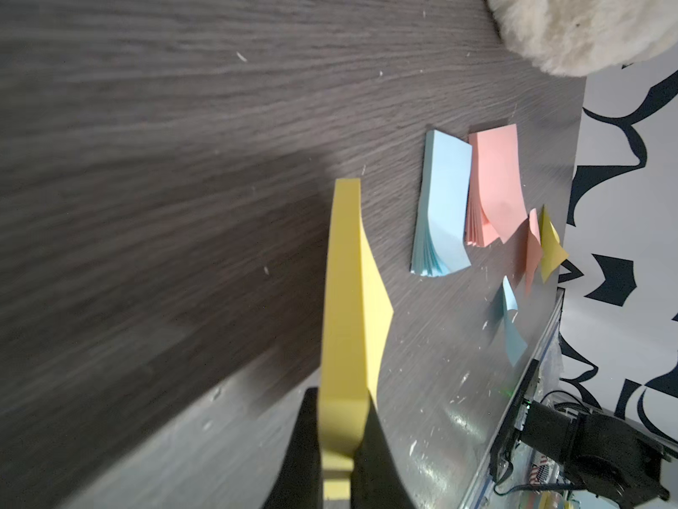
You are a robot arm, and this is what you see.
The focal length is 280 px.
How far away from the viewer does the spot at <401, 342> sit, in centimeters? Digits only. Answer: 17.6
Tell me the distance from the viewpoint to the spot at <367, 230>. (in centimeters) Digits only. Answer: 13.1
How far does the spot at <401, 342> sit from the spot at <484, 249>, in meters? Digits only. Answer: 0.127
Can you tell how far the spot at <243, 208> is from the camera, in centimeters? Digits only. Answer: 8.8
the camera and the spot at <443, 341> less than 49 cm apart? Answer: yes
